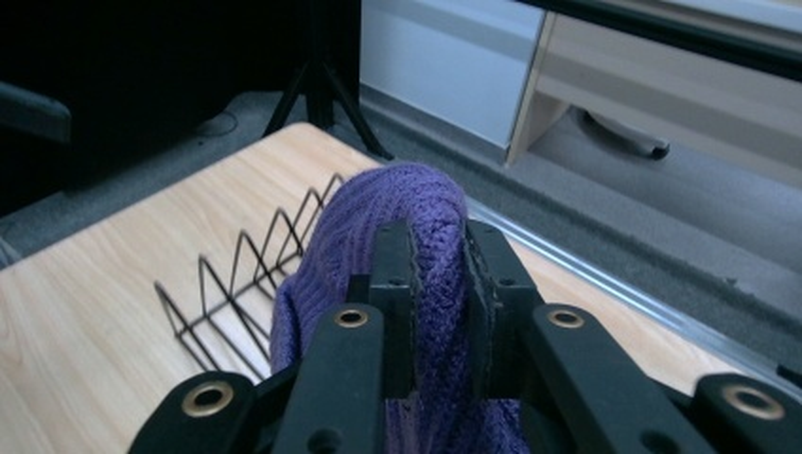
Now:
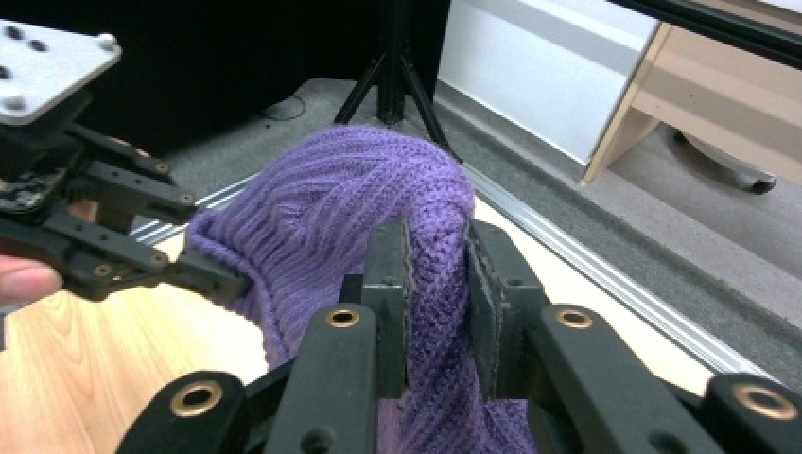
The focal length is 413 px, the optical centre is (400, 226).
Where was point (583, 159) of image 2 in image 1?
[503, 144]
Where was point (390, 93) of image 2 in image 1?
[318, 100]
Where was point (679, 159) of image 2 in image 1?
[590, 136]
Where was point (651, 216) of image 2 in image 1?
[568, 188]
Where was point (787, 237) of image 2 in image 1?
[683, 193]
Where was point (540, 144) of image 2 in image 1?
[463, 134]
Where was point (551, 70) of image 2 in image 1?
[463, 65]
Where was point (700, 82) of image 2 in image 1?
[587, 62]
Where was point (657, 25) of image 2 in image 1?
[543, 15]
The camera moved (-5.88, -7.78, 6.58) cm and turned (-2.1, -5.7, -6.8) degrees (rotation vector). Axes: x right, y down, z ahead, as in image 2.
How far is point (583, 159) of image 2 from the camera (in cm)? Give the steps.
Match in image 1: (503, 144)
Lens distortion: small
With the camera's turn undone = (503, 144) rotated by (2.1, 5.7, 6.8) degrees = (559, 141)
Disparity in x = 559 - 583 = -24 px
Pixels from centre = 559 - 400 = 159 px
Depth = (focal length × move right - pixels from centre × move ahead) / disparity = (413 × (-5.88) - 159 × 6.58) / (-24) = (-2428.44 - 1046.22) / (-24) = -3474.66 / (-24) = 144.8 cm
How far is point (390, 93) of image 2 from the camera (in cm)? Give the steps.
Match in image 1: (318, 100)
Lens distortion: small
With the camera's turn undone = (318, 100) rotated by (2.1, 5.7, 6.8) degrees = (375, 79)
Disparity in x = 375 - 390 = -15 px
Pixels from centre = 375 - 400 = -25 px
Depth = (focal length × move right - pixels from centre × move ahead) / disparity = (413 × (-5.88) - (-25) × 6.58) / (-15) = (-2428.44 - (-164.5)) / (-15) = -2263.94 / (-15) = 150.9 cm
